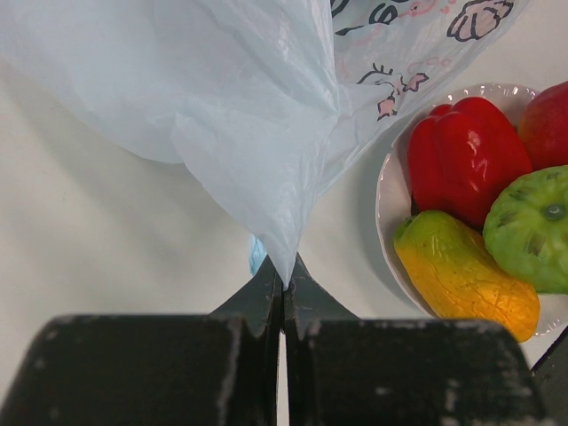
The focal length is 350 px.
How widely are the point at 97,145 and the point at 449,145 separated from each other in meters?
0.280

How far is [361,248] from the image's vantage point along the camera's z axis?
1.008 ft

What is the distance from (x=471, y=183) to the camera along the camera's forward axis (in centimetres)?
23.1

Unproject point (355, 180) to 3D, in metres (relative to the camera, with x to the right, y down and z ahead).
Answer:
(0.061, -0.031, 0.311)

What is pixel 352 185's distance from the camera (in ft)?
1.017

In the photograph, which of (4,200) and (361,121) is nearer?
(361,121)

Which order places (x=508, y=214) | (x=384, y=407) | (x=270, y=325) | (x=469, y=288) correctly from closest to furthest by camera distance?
(x=384, y=407) → (x=270, y=325) → (x=508, y=214) → (x=469, y=288)

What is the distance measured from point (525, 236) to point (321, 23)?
15.4cm

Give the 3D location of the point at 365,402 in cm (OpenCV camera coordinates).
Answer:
(0.7, 1.6, 3.0)

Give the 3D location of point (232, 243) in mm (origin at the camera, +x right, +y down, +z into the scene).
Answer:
(-47, 24, 299)

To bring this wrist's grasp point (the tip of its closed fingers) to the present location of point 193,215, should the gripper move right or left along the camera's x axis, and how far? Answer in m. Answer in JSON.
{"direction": "left", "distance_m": 0.078}

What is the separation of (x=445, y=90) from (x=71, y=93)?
12.84 inches

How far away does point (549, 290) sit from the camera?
193mm

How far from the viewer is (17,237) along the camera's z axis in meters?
0.285

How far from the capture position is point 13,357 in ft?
0.917

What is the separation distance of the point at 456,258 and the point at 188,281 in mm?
208

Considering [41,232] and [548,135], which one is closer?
[548,135]

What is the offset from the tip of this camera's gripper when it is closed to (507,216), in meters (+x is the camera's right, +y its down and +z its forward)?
(0.129, -0.017, 0.049)

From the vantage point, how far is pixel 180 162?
0.297 m

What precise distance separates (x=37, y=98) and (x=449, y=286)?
0.358m

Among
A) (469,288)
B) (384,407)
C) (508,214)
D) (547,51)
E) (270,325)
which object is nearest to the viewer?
(384,407)

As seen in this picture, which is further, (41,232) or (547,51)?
(547,51)

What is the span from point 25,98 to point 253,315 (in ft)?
1.070

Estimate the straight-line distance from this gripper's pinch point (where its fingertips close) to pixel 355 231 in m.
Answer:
0.170

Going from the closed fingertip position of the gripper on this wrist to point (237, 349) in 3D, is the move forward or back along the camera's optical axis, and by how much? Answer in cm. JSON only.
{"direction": "back", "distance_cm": 11.4}

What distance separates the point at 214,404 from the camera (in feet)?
0.100

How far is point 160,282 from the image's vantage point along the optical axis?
292 millimetres
